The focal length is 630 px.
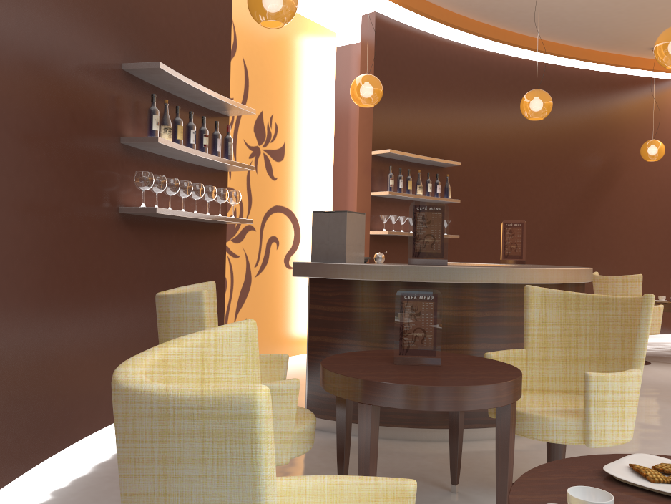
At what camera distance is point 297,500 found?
1.35 m

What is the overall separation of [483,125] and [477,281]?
4692mm

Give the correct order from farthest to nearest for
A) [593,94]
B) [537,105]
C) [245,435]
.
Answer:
[593,94] > [537,105] > [245,435]

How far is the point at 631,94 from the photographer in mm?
9105

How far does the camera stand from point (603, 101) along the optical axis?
29.4 feet

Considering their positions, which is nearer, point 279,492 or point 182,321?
point 279,492

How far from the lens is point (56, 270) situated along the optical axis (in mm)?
3184

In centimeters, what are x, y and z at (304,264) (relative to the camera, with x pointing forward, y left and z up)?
(413, 20, -8)

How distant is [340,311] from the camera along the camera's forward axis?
406 centimetres

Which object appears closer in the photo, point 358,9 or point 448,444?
point 448,444

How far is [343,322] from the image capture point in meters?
4.04

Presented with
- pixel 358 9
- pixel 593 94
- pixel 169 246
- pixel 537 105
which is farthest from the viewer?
pixel 593 94

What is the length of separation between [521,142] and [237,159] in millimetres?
4080

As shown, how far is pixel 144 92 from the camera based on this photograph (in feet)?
13.4

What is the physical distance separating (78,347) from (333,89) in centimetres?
504

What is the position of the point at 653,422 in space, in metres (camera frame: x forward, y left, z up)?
(4.62, -2.30, -1.23)

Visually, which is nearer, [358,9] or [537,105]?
[537,105]

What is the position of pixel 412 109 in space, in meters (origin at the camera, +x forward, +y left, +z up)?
(7.38, -0.89, 1.66)

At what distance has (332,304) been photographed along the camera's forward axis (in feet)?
13.4

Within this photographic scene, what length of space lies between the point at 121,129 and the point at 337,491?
3.05 metres

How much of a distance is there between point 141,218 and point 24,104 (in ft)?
4.28

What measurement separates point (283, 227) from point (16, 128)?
4197mm

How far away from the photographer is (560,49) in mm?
8430
